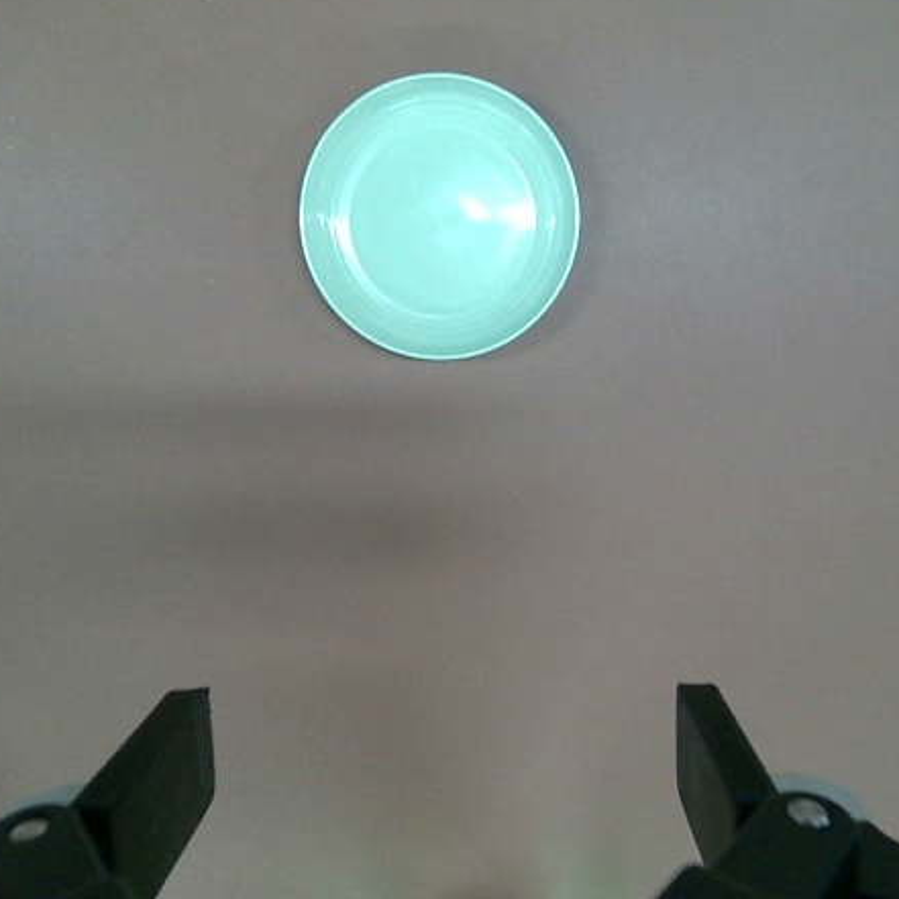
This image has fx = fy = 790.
Is the width of the mint green plate above 0.082m? Yes or no?
Answer: Yes.
